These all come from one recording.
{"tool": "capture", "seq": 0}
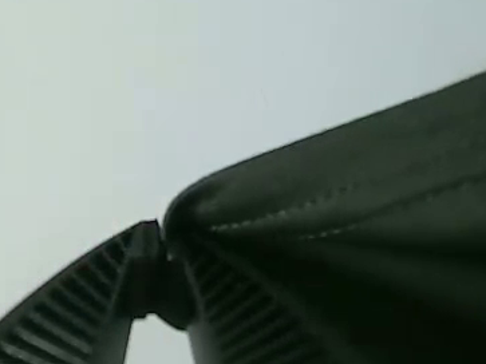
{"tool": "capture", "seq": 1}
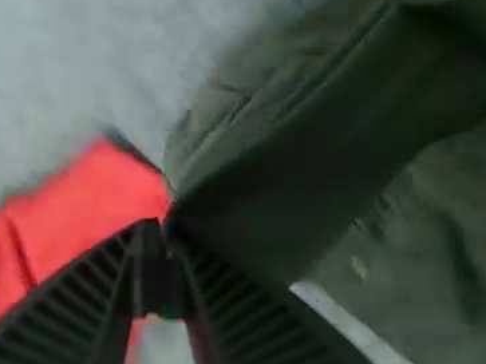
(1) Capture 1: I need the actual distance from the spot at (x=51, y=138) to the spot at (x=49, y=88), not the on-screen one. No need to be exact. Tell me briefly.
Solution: Estimated: 3 centimetres.
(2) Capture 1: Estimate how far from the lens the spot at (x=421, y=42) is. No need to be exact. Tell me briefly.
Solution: Looks like 20 centimetres.
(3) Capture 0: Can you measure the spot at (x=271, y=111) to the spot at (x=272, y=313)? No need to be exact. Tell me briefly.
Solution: Roughly 21 centimetres in a straight line.
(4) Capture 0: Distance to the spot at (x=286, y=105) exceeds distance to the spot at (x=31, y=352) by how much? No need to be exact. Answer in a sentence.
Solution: The spot at (x=286, y=105) is farther by 20 centimetres.
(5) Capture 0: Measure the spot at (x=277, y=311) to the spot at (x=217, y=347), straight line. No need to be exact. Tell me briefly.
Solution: roughly 1 centimetre
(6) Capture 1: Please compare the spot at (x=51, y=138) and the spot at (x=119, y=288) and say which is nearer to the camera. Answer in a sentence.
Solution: The spot at (x=119, y=288) is nearer the lens.
